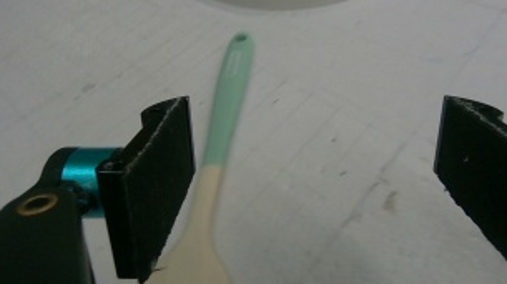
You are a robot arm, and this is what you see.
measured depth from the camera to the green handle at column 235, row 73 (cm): 22.2
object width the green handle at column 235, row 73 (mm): 15
